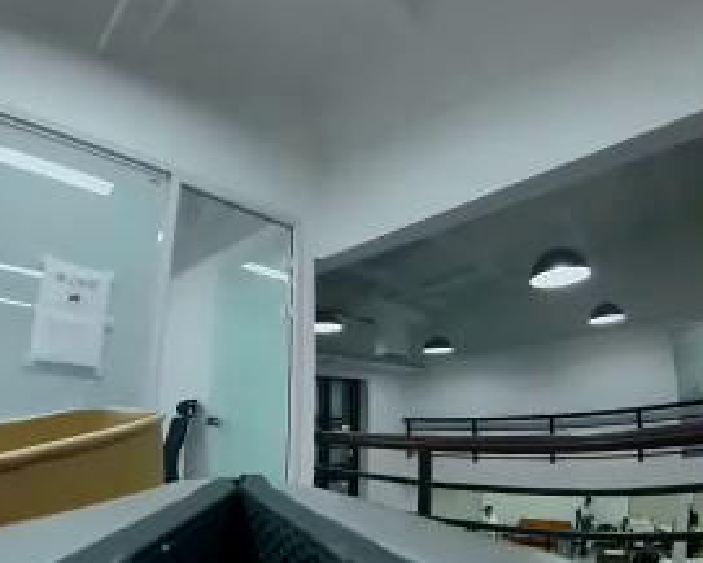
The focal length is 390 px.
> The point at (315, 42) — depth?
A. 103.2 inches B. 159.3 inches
A
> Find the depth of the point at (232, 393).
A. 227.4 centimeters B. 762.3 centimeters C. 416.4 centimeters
A
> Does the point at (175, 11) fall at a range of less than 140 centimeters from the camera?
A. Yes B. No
B
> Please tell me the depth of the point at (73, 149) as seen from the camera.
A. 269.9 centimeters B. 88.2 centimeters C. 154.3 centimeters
C
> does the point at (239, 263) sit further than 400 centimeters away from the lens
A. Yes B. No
B
